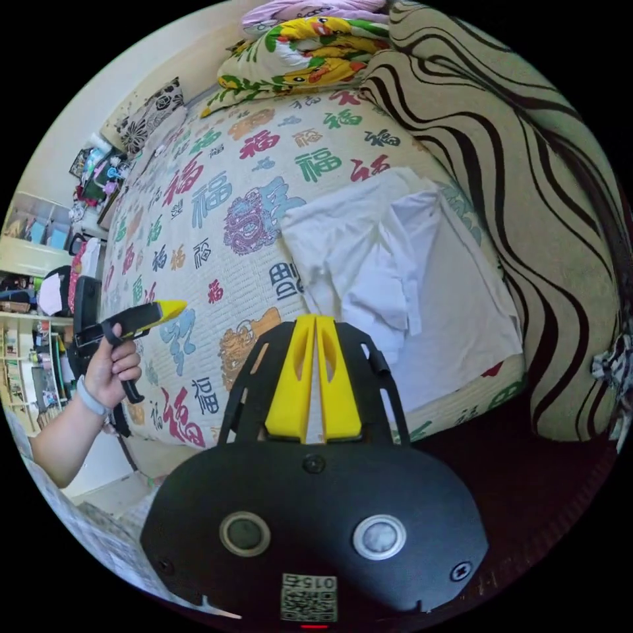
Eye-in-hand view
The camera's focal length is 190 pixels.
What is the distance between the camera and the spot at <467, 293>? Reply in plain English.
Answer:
Seen from the camera, the spot at <467, 293> lies at a depth of 21.3 cm.
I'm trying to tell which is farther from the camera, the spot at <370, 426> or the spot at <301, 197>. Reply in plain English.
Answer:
In this photo, of the spot at <370, 426> and the spot at <301, 197>, the more distant one is the spot at <301, 197>.
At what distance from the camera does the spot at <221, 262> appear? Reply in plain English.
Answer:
The estimated depth of the spot at <221, 262> from the camera is 30.3 cm.
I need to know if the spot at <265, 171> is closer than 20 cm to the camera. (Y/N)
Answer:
N
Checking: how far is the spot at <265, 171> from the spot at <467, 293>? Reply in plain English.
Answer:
Straight-line distance, the spot at <265, 171> to the spot at <467, 293>: 42.7 cm.
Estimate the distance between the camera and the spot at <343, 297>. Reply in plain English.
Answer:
In camera coordinates, the spot at <343, 297> has a depth of 23.1 cm.
